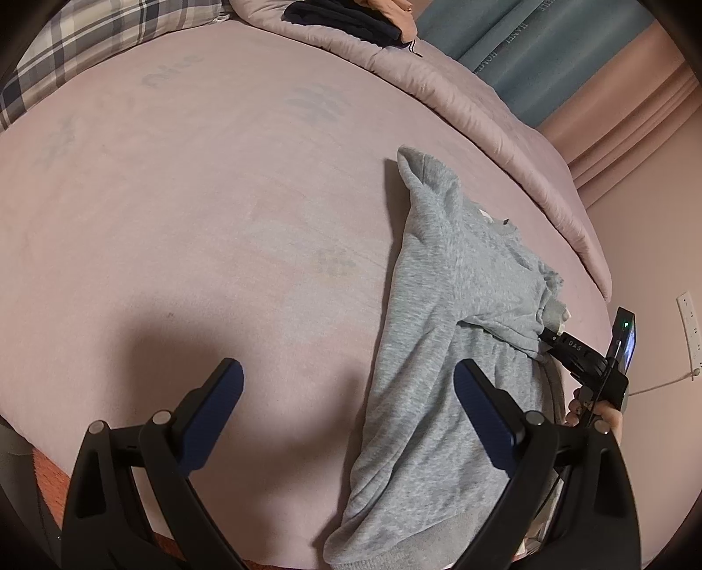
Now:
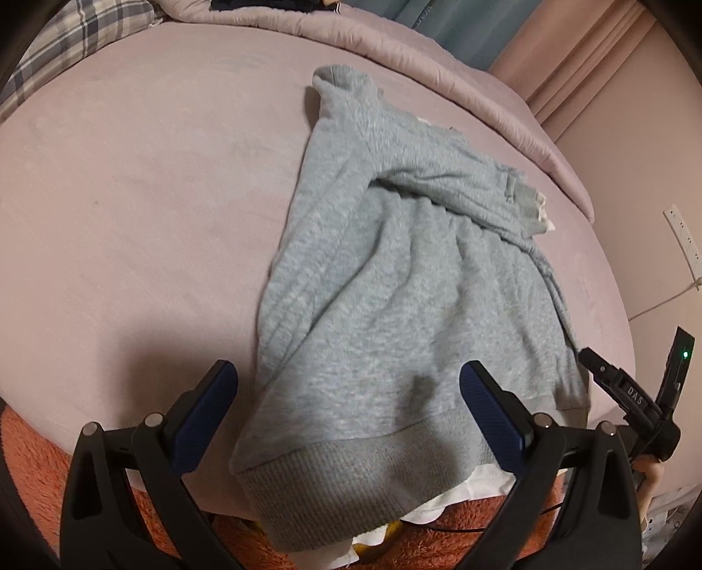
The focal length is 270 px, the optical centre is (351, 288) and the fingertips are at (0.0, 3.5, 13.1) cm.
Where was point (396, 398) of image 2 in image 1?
[429, 508]
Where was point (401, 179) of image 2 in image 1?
[470, 319]
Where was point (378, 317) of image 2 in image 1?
[431, 456]
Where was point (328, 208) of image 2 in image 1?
[419, 381]
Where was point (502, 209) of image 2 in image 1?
[533, 332]
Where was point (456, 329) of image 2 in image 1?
[479, 462]
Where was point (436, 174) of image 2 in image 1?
[497, 313]
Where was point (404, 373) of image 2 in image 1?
[438, 492]
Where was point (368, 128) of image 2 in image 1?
[456, 267]
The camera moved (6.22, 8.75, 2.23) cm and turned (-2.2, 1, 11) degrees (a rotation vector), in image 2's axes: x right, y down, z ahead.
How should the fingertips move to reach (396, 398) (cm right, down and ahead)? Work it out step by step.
In image 1: (429, 508)
Lens distortion: too large to triangulate
Estimated depth ≈ 12.8 cm
Right of the camera ≈ 2.3 cm
Down from the camera ≈ 5.6 cm
From the fingertips = (right, down, depth) - fingertips = (2.3, 5.6, 12.8) - (0.0, 3.5, 13.1) = (2.3, 2.1, -0.3) cm
Between the fingers? no
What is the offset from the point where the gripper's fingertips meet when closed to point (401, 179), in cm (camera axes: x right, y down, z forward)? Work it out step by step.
In image 1: (470, 319)
Lens distortion: too large to triangulate
Estimated depth ≈ 20.8 cm
Right of the camera ≈ 4.1 cm
Down from the camera ≈ -9.0 cm
From the fingertips = (right, down, depth) - fingertips = (4.1, -9.0, 20.8) - (0.0, 3.5, 13.1) = (4.1, -12.5, 7.7) cm
Between the fingers? no
